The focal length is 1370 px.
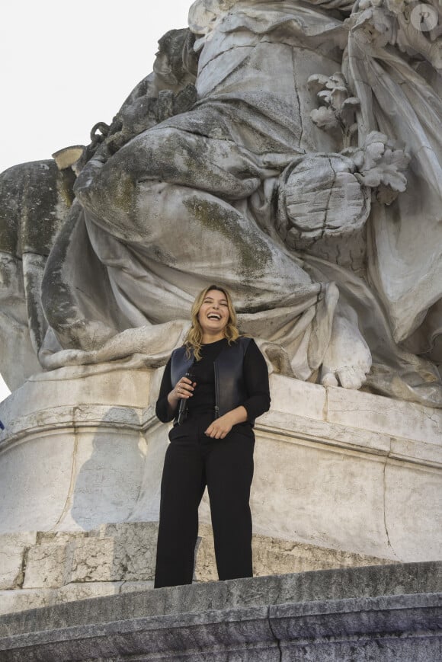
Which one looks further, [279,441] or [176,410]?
[279,441]

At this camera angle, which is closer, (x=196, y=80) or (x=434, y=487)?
(x=434, y=487)

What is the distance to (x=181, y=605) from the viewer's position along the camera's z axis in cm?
448

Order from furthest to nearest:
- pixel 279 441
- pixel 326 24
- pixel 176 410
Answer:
pixel 326 24 > pixel 279 441 > pixel 176 410

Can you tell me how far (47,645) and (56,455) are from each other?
7.53 feet

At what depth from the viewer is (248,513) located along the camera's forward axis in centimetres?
524

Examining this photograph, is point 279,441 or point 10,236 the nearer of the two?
point 279,441

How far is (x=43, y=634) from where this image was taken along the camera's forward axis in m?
4.55

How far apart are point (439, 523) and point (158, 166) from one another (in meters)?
2.27

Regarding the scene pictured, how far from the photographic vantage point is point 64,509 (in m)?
6.53

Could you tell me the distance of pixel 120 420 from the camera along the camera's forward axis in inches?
267

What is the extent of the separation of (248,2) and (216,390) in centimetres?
343

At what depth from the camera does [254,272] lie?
6.92m

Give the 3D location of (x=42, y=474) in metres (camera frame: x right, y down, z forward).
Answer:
(-0.88, 0.71, 6.77)

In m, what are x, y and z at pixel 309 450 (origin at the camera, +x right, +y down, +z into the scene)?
(0.42, 0.57, 6.53)

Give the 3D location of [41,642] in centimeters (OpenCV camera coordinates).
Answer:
(-60, 103, 455)

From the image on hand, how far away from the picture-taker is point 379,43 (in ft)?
24.1

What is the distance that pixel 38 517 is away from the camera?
21.4 feet

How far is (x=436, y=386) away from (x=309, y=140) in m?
1.54

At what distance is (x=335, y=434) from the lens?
21.5ft

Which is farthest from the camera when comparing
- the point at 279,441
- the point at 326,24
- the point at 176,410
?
the point at 326,24

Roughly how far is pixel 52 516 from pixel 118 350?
95 cm

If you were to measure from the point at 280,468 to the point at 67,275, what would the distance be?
1.77m
